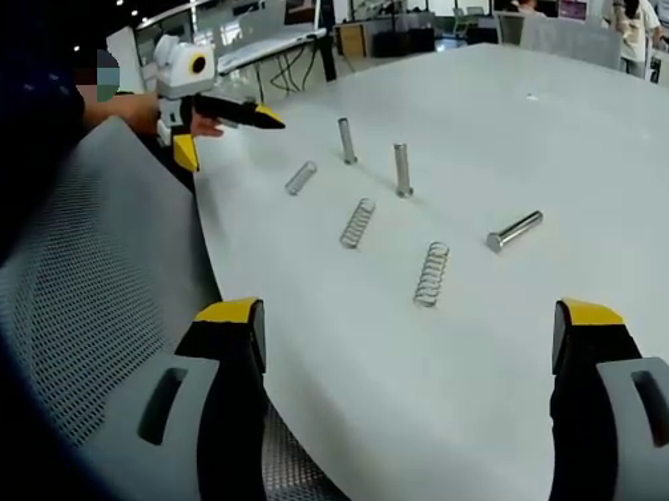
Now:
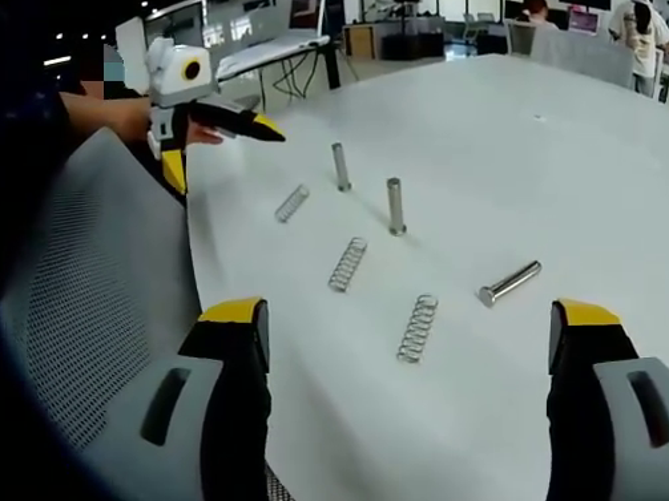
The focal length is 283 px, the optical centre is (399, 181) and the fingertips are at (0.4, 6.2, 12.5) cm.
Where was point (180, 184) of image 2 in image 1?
[192, 163]
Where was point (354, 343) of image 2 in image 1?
[369, 293]
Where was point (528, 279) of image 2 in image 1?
[532, 226]
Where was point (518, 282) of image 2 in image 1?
[523, 228]
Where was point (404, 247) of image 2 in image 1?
[412, 207]
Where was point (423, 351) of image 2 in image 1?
[438, 295]
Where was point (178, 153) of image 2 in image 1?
[189, 137]
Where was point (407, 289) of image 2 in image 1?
[417, 239]
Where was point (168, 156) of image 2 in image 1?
[179, 139]
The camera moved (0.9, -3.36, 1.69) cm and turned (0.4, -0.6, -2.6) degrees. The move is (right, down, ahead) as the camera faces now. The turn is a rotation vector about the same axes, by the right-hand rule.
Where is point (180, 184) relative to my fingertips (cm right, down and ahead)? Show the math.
Match in image 1: (192, 163)
Lens distortion: too large to triangulate
Depth by eye ≈ 19.6 cm
Right of the camera ≈ -19.5 cm
Down from the camera ≈ 0.3 cm
From the fingertips = (right, down, depth) − fingertips = (-19.5, 0.3, 19.6) − (0.4, 6.2, 12.5) = (-19.9, -5.9, 7.1) cm
If I closed now, would that point be between the fingertips? no
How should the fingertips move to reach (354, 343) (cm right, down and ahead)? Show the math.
Match in image 1: (369, 293)
Lens distortion: too large to triangulate
Depth by eye ≈ 17.6 cm
Right of the camera ≈ -3.2 cm
Down from the camera ≈ 11.6 cm
From the fingertips = (right, down, depth) − fingertips = (-3.2, 11.6, 17.6) − (0.4, 6.2, 12.5) = (-3.6, 5.4, 5.1) cm
If I closed now, would that point be between the fingertips? no
